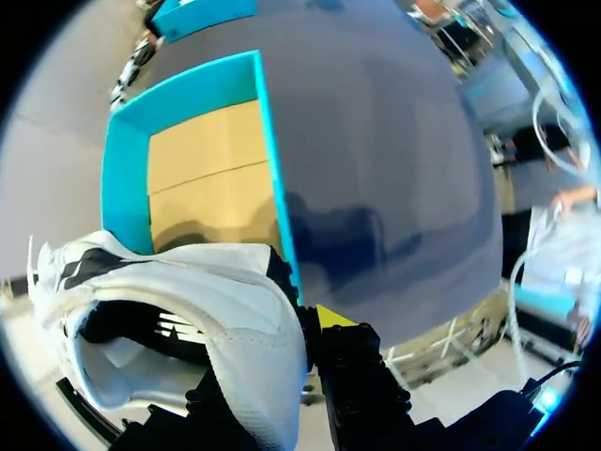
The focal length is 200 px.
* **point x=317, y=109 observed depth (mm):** 346
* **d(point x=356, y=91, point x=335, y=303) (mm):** 450
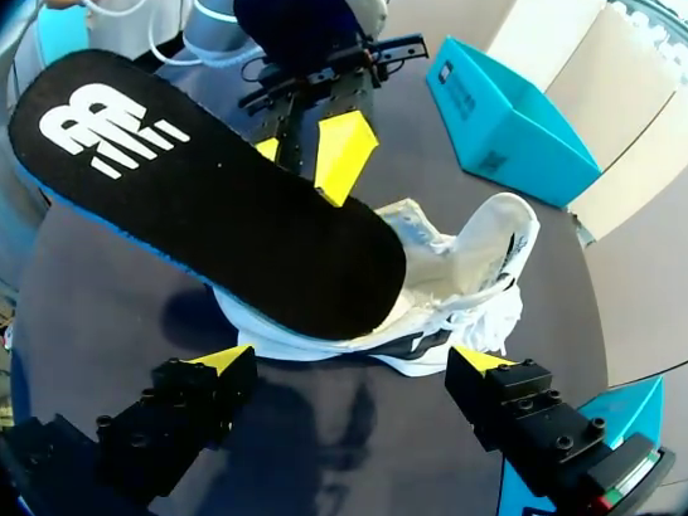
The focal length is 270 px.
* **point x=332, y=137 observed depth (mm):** 113
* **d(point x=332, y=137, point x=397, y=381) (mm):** 213
